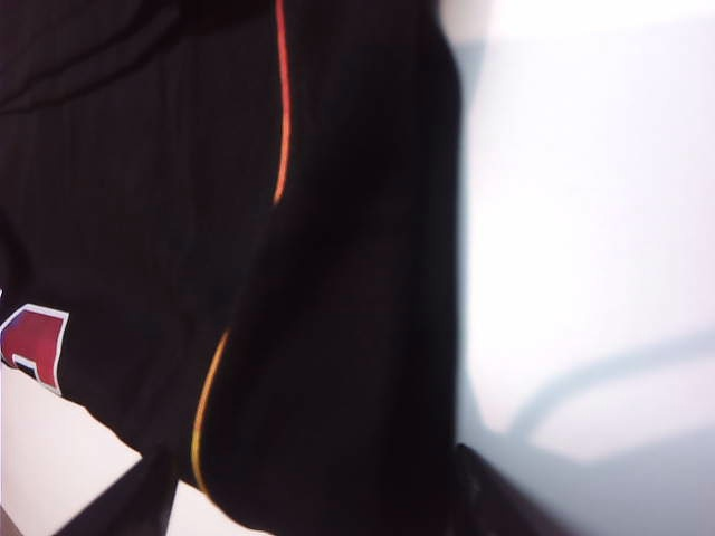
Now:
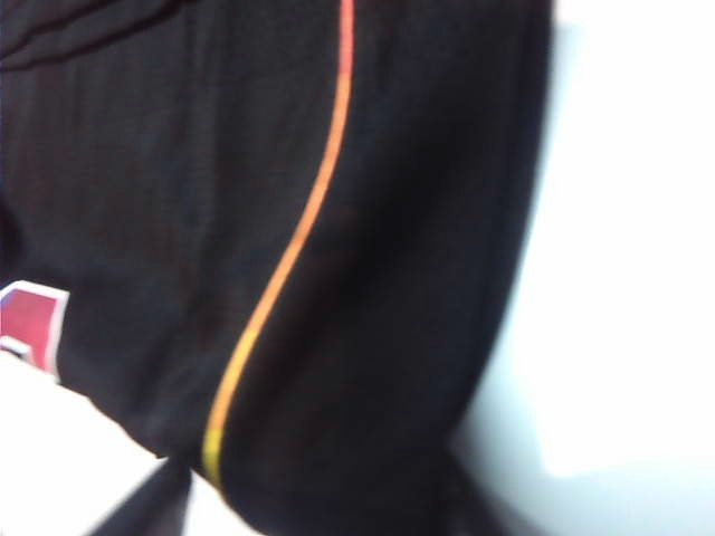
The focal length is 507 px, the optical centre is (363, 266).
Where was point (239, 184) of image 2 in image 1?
[213, 211]
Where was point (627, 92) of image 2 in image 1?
[516, 125]
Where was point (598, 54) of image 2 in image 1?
[492, 93]
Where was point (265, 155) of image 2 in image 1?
[234, 185]
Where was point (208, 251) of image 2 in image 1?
[188, 273]
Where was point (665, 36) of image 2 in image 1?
[543, 76]
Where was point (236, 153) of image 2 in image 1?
[209, 183]
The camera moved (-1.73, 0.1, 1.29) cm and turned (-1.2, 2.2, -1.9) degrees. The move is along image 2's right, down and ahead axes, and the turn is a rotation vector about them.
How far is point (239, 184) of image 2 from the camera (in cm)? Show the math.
Same point in image 1: (213, 211)
Lens distortion: small
Corrected for the turn = (213, 211) rotated by (1.2, -2.2, 1.9) degrees = (193, 194)
Shift in x = 193 - 239 = -46 px
Pixels from centre = 193 - 363 = -170 px
Depth = (focal length * move right - pixels from centre * move ahead) / shift = (507 * (-1.73) - (-170) * 1.29) / (-46) = (-877.11 - (-219.3)) / (-46) = -657.81 / (-46) = 14.3 cm
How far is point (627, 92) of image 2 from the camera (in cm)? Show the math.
Same point in image 1: (516, 125)
Lens distortion: small
Corrected for the turn = (516, 125) rotated by (1.2, -2.2, 1.9) degrees = (501, 120)
Shift in x = 501 - 627 = -126 px
Pixels from centre = 501 - 363 = 138 px
Depth = (focal length * move right - pixels from centre * move ahead) / shift = (507 * (-1.73) - 138 * 1.29) / (-126) = (-877.11 - 178.02) / (-126) = -1055.13 / (-126) = 8.4 cm
